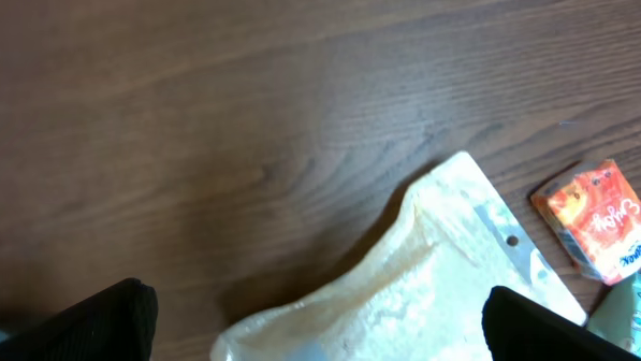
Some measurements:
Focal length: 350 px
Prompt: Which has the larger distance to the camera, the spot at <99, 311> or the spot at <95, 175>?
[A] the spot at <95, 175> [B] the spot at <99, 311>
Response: A

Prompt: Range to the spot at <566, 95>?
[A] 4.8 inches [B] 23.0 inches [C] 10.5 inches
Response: C

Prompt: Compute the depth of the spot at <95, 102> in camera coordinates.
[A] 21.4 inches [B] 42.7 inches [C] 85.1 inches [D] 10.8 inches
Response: D

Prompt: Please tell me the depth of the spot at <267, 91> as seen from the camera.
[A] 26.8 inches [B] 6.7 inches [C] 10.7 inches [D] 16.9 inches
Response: C

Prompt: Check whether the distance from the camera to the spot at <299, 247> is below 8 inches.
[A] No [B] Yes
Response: A

